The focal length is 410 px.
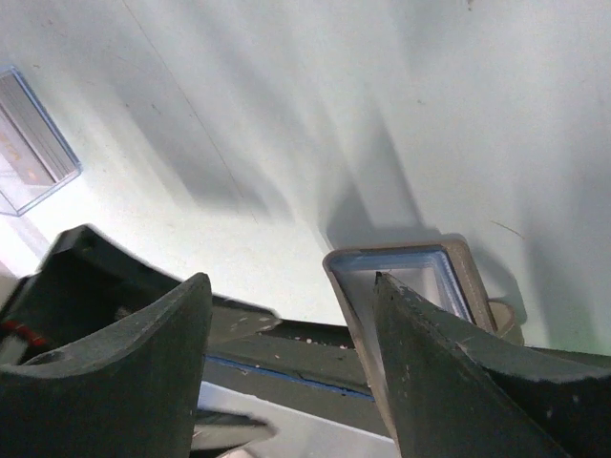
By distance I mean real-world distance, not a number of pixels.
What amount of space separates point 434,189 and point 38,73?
280 mm

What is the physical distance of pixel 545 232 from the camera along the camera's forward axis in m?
0.173

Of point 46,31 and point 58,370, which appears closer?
point 58,370

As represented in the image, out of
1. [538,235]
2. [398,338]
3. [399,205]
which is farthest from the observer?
[399,205]

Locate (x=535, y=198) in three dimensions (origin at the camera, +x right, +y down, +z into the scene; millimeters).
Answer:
(92, -12, 167)

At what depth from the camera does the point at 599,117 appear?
13.8 centimetres

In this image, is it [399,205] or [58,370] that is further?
[399,205]

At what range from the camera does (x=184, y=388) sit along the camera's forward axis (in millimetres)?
107

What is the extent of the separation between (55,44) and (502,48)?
257 millimetres

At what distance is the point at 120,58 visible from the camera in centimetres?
23.2

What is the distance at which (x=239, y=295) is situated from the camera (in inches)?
13.40

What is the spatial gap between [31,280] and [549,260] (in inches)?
9.45

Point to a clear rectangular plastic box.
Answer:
[0, 143]

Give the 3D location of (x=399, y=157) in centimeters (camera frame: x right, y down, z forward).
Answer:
(4.2, -3.2, 18.5)

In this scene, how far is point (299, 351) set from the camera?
34.9 cm

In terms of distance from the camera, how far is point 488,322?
208 mm

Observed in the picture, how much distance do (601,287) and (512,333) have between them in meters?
0.046

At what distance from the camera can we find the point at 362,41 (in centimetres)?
16.0
